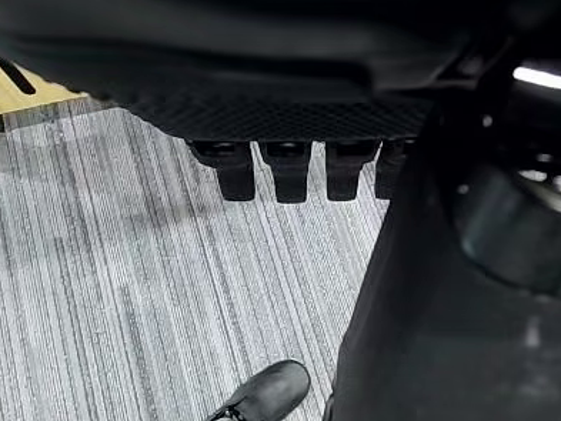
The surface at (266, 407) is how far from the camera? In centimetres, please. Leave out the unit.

53.9

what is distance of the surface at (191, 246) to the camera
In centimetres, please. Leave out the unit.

65.7

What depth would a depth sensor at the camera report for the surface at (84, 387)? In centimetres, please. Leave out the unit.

59.4

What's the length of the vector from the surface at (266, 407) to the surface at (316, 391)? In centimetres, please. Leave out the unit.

8.2

